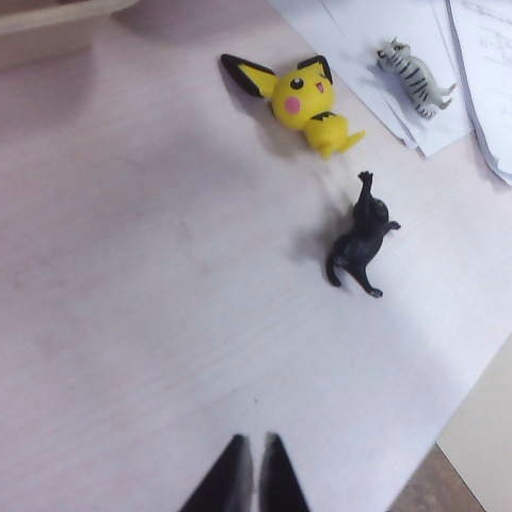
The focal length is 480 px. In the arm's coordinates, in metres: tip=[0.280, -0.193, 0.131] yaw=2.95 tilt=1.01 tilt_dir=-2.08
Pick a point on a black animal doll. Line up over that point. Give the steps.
Black animal doll: pixel (362, 240)
Going straight down, the gripper lands at: (155, 462)
Gap right in the picture ≈ 0.081 m
Gap up in the picture ≈ 0.102 m
Picture right, in the arm's axes = (cos(yaw), sin(yaw)) = (cos(2.95), sin(2.95)) = (-0.982, 0.190)
Picture up, in the arm's axes = (-sin(yaw), cos(yaw)) = (-0.190, -0.982)
Move = gap right * picture right + gap up * picture up = 0.081 * (-0.982, 0.190) + 0.102 * (-0.190, -0.982) = (-0.099, -0.085) m
Target = tip + move = (0.280, -0.193) + (-0.099, -0.085) = (0.181, -0.278) m
Length of the move = sqrt((-0.099)^2 + (-0.085)^2) = 0.130 m
Lined up already (within 0.02 m)? 0.130 >= 0.02, so no
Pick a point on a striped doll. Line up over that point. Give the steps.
Striped doll: pixel (415, 78)
Going straight down, the gripper lands at: (155, 462)
Gap right in the picture ≈ 0.125 m
Gap up in the picture ≈ 0.228 m
Picture right, in the arm's axes = (cos(yaw), sin(yaw)) = (cos(2.95), sin(2.95)) = (-0.982, 0.190)
Picture up, in the arm's axes = (-sin(yaw), cos(yaw)) = (-0.190, -0.982)
Move = gap right * picture right + gap up * picture up = 0.125 * (-0.982, 0.190) + 0.228 * (-0.190, -0.982) = (-0.166, -0.200) m
Target = tip + move = (0.280, -0.193) + (-0.166, -0.200) = (0.114, -0.393) m
Length of the move = sqrt((-0.166)^2 + (-0.200)^2) = 0.260 m
Lined up already (within 0.02 m)? 0.260 >= 0.02, so no
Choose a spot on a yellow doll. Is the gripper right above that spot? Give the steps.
Yellow doll: pixel (303, 98)
Going straight down, the gripper lands at: (155, 462)
Gap right in the picture ≈ 0.043 m
Gap up in the picture ≈ 0.170 m
Picture right, in the arm's axes = (cos(yaw), sin(yaw)) = (cos(2.95), sin(2.95)) = (-0.982, 0.190)
Picture up, in the arm's axes = (-sin(yaw), cos(yaw)) = (-0.190, -0.982)
Move = gap right * picture right + gap up * picture up = 0.043 * (-0.982, 0.190) + 0.170 * (-0.190, -0.982) = (-0.075, -0.159) m
Target = tip + move = (0.280, -0.193) + (-0.075, -0.159) = (0.205, -0.352) m
Length of the move = sqrt((-0.075)^2 + (-0.159)^2) = 0.176 m
Lined up (within 0.02 m)? 0.176 >= 0.02, so no
